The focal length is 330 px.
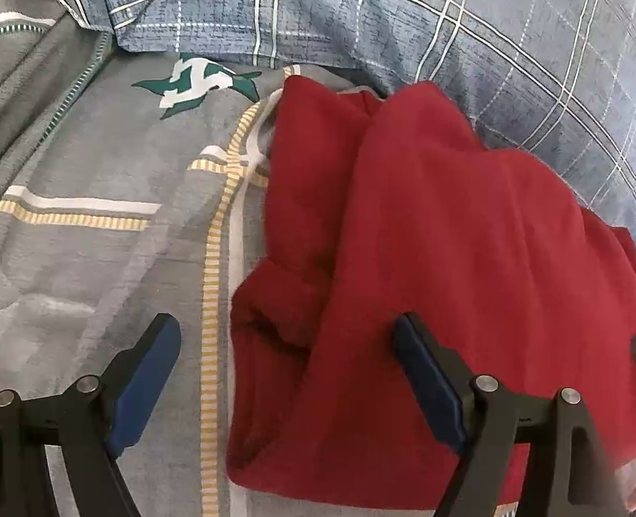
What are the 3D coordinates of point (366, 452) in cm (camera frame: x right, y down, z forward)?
(1.8, 6.9, 10.0)

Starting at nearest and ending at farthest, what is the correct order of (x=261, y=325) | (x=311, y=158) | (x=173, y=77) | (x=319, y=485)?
(x=319, y=485)
(x=261, y=325)
(x=311, y=158)
(x=173, y=77)

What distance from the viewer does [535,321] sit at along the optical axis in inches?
5.22

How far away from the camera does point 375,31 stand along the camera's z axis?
20.3cm

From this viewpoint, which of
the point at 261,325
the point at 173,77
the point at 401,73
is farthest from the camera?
the point at 401,73

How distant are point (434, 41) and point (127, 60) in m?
0.250

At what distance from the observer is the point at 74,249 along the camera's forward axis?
11.5 centimetres

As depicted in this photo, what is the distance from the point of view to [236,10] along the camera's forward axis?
187 mm

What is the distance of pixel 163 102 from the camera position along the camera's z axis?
17.8cm

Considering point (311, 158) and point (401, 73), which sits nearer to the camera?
point (311, 158)

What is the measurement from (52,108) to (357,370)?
0.723ft

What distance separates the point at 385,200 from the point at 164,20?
234 millimetres

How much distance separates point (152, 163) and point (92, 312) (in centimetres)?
8.5

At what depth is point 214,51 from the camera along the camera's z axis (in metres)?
0.210

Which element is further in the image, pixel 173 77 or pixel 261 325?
pixel 173 77

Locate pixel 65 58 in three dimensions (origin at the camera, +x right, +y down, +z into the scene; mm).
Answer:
(-165, -130, 135)

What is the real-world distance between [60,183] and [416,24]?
268 mm

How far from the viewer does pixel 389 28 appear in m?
0.200

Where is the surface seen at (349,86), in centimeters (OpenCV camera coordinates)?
(2.7, -13.2, 22.6)

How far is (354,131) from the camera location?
0.162 m

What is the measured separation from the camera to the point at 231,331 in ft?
0.384

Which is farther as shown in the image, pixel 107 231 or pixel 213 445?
pixel 107 231

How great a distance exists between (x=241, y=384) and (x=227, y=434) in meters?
0.021
